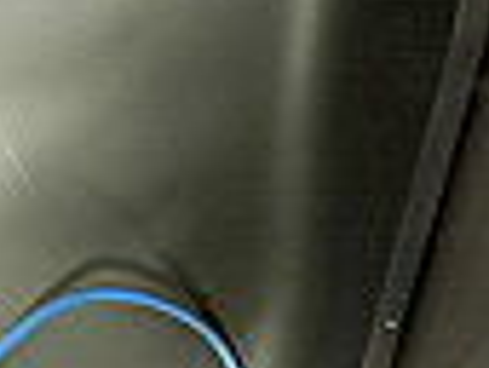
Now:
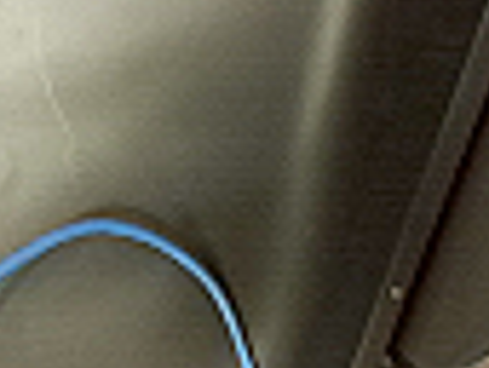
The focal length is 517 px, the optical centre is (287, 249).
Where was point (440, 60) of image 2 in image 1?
[411, 85]
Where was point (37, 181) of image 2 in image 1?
[13, 251]
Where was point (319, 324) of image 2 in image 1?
[317, 355]
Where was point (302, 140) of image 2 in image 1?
[279, 174]
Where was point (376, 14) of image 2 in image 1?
[341, 38]
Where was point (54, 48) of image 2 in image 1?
[12, 115]
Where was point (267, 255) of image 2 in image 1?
[257, 291]
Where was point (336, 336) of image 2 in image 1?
[335, 366]
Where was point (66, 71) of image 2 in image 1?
[27, 137]
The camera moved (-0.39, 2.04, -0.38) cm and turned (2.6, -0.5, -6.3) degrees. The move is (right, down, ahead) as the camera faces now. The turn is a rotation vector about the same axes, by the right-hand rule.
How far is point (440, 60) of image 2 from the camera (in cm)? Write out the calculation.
Same point in image 1: (411, 85)
Lens distortion: small
Corrected for the turn = (411, 85) rotated by (-2.6, 0.5, 6.3) degrees = (430, 125)
Disparity in y = 125 − 60 = 65 px
Pixels from centre = 125 − 249 = -124 px
Depth = (focal length × move down − pixels from centre × move ahead) / disparity = (517 × 2.04 − (-124) × (-0.38)) / 65 = (1054.68 − 47.12) / 65 = 1007.56 / 65 = 15.5 cm
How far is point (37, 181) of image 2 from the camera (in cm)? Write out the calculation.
Same point in image 1: (13, 251)
Lens distortion: small
Corrected for the turn = (13, 251) rotated by (-2.6, 0.5, 6.3) degrees = (19, 245)
Disparity in y = 245 − 181 = 64 px
Pixels from centre = 245 − 249 = -4 px
Depth = (focal length × move down − pixels from centre × move ahead) / disparity = (517 × 2.04 − (-4) × (-0.38)) / 64 = (1054.68 − 1.52) / 64 = 1053.16 / 64 = 16.5 cm
